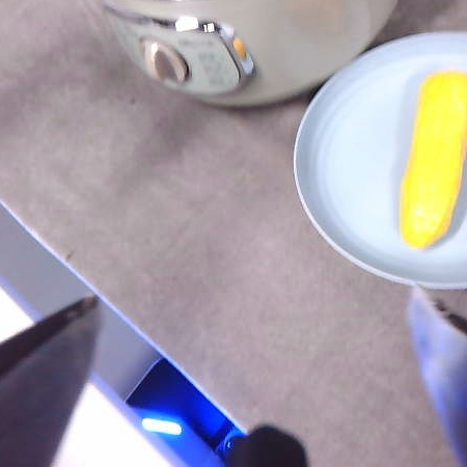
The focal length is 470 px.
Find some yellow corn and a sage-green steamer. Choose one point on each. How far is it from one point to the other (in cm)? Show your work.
Yellow corn: at (437, 156), depth: about 31.4 cm
Sage-green steamer: at (334, 31), depth: about 33.6 cm
Difference across the image: about 11.3 cm
Depth difference = 33.6 - 31.4 = 2.2 cm
Total distance = sqrt(difference across the image^2 + depth difference^2) = sqrt(11.3^2 + 2.2^2) = 11.5 cm
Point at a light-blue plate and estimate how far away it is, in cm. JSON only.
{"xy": [355, 167], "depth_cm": 36.0}
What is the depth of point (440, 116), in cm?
32.1
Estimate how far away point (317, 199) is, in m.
0.350
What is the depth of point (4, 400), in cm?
7.1
